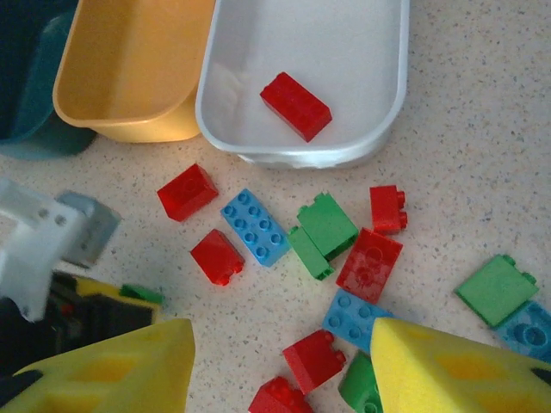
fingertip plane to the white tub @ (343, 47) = 29.4 cm.
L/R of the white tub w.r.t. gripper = Right.
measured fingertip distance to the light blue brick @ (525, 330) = 19.7 cm.
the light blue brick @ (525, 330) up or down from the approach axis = Down.
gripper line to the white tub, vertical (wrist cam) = Up: 7.0 cm.
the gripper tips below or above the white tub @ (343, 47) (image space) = Below.
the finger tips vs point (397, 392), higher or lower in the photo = Higher.
